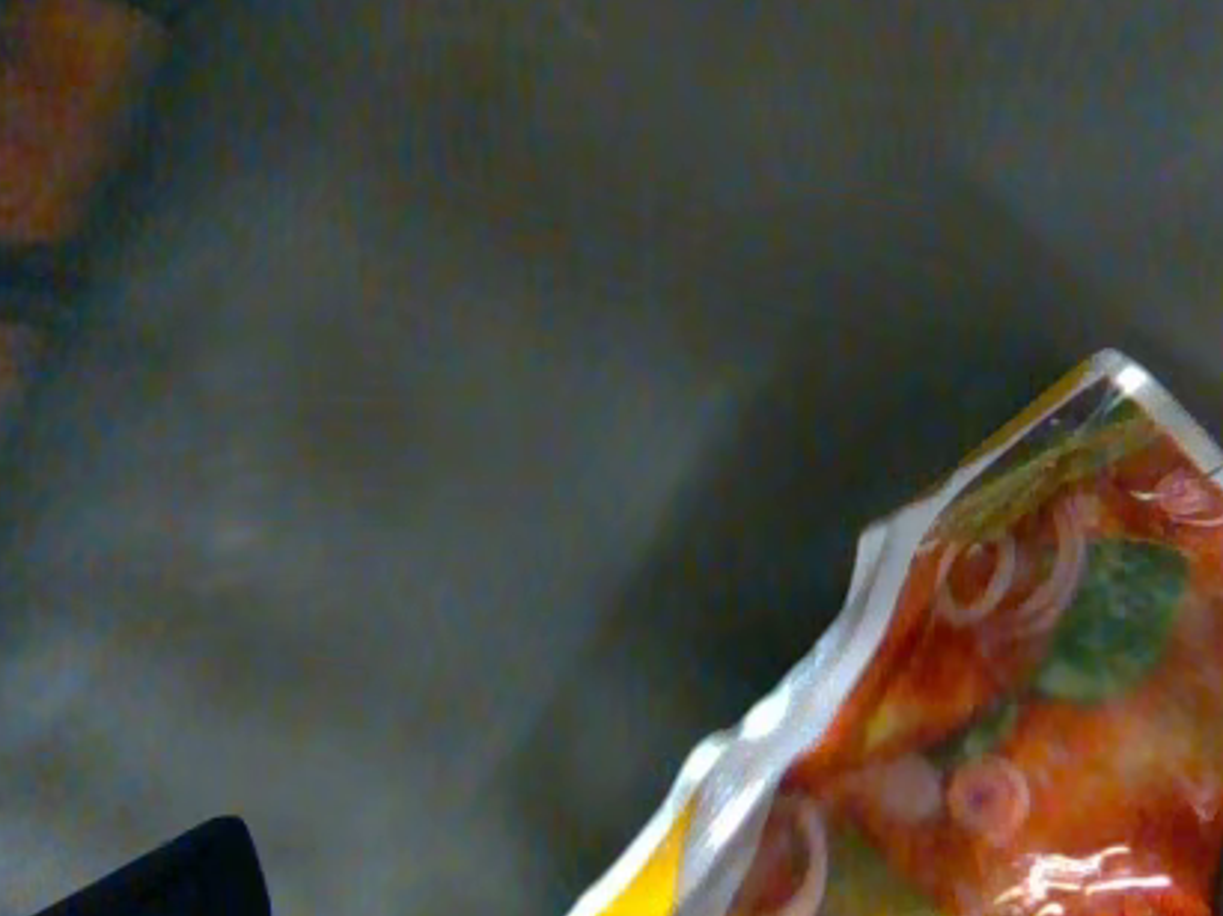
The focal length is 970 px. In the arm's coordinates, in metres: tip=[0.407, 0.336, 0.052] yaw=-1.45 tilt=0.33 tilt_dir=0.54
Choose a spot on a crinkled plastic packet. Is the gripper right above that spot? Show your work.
Crinkled plastic packet: at (906, 887)
Spot straight below the gripper: (753, 811)
Error right in the picture ~ 0.017 m
Error up in the picture ~ -0.009 m
Picture right, in the arm's axes = (cos(yaw), sin(yaw)) = (cos(-1.45), sin(-1.45)) = (0.121, -0.993)
Picture up, in the arm's axes = (-sin(yaw), cos(yaw)) = (0.993, 0.121)
Move = error right * picture right + error up * picture up = 0.017 * (0.121, -0.993) + (-0.009) * (0.993, 0.121) = (-0.007, -0.018) m
Target = tip + move = (0.407, 0.336) + (-0.007, -0.018) = (0.400, 0.318) m
Length of the move = sqrt((-0.007)**2 + (-0.018)**2) = 0.019 m
Lined up (within 0.02 m)? 0.019 < 0.02, so yes
